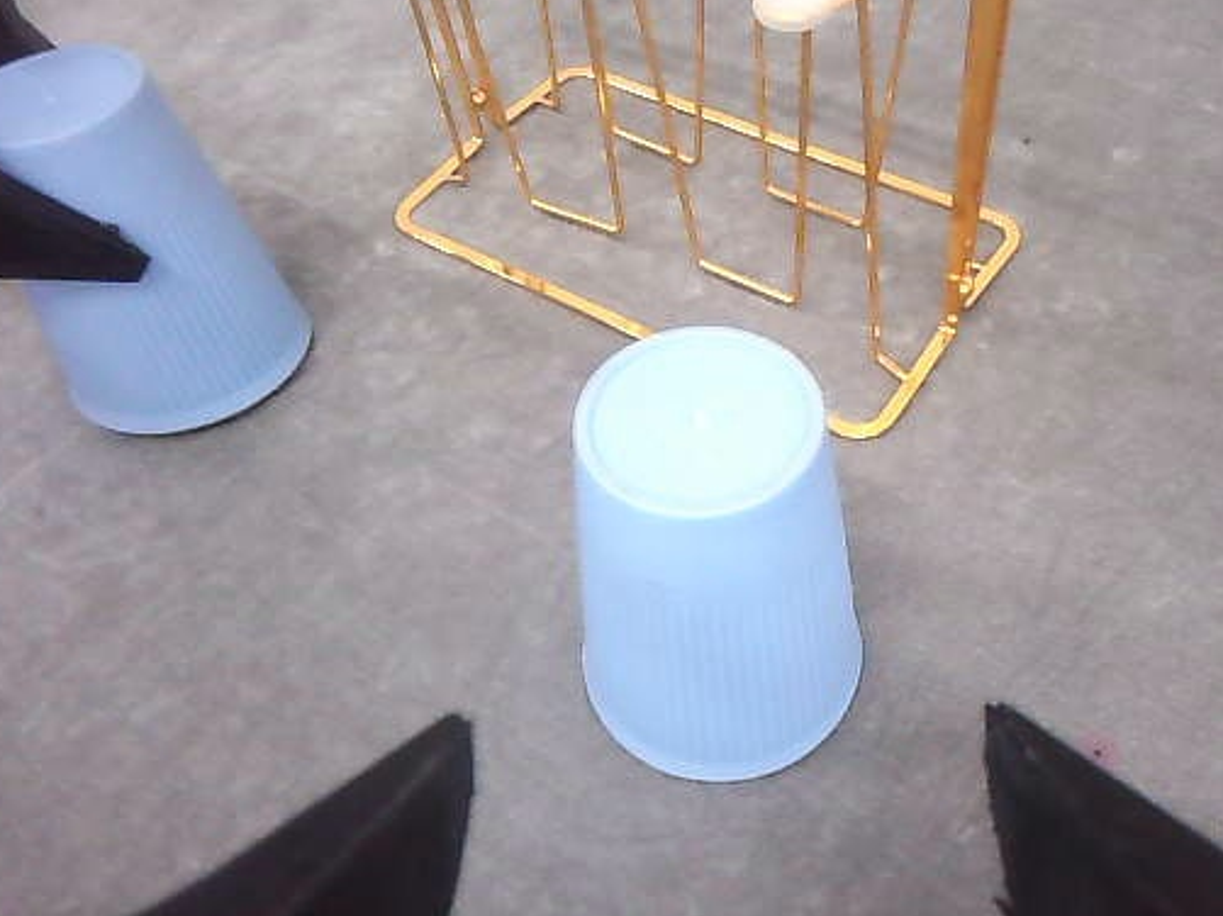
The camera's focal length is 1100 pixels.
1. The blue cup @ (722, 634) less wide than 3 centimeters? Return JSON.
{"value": false}
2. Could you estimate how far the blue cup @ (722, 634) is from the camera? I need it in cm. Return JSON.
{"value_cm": 26}
